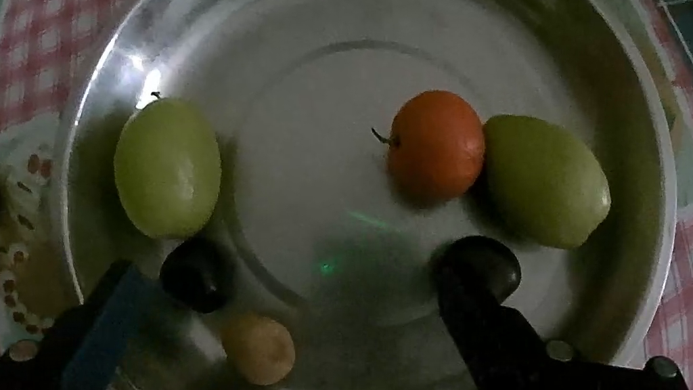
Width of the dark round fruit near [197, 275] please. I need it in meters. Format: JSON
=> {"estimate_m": 0.026}
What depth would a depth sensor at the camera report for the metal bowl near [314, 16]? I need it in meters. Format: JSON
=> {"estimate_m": 0.176}
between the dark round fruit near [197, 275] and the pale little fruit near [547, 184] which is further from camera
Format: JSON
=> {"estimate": "dark round fruit"}
